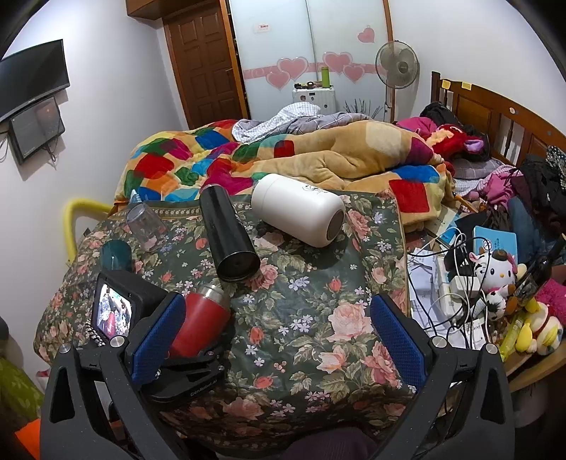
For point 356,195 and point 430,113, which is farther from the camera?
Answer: Point 430,113.
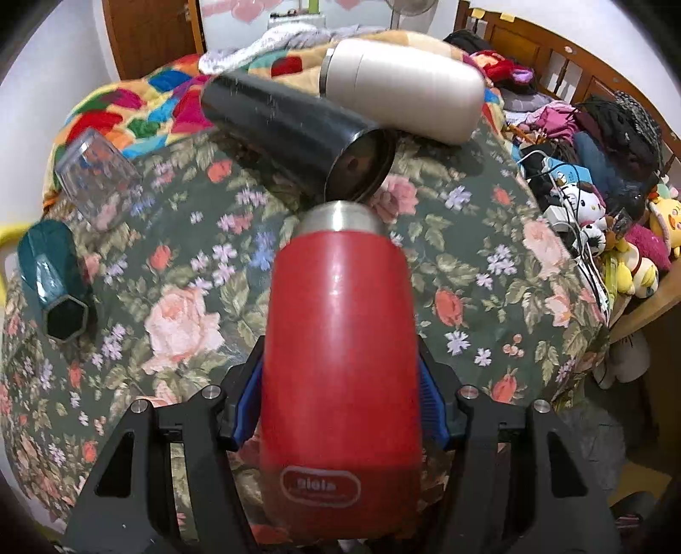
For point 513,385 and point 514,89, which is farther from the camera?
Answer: Point 514,89.
